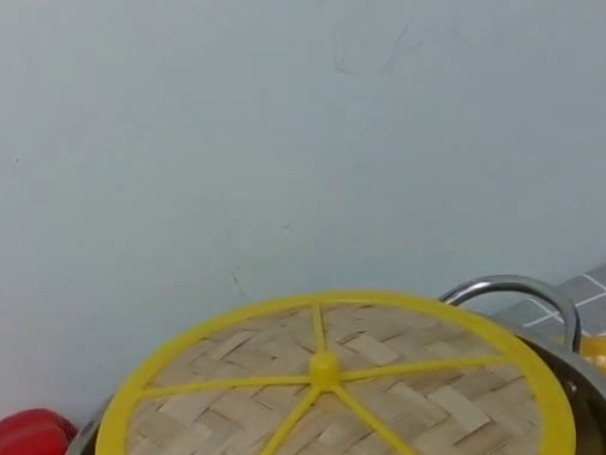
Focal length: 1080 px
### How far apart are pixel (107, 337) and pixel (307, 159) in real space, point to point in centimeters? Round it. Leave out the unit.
15

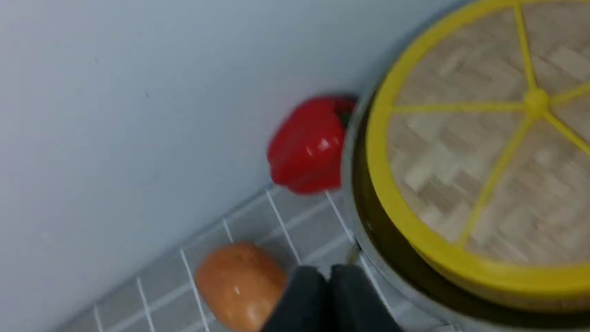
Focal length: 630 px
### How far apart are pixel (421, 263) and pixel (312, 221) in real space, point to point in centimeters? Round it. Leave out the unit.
14

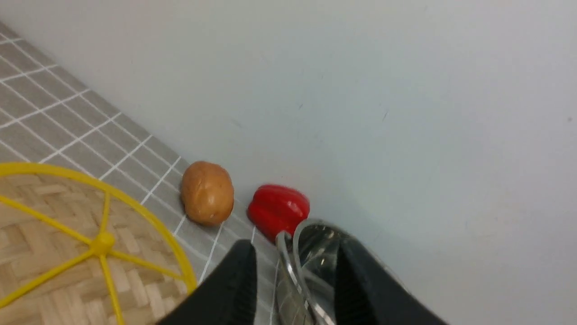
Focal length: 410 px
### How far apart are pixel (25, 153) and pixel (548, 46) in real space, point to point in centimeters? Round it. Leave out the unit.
60

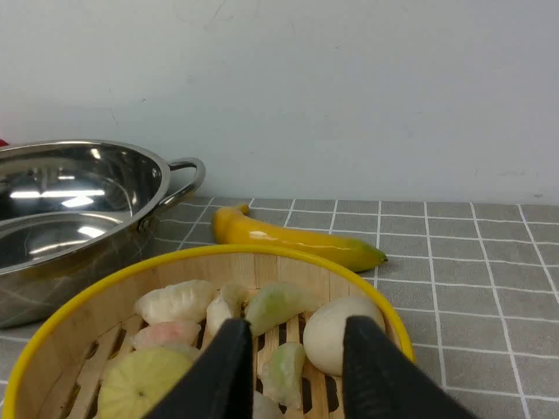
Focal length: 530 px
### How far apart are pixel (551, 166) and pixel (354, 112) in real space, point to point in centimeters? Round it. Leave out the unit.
21

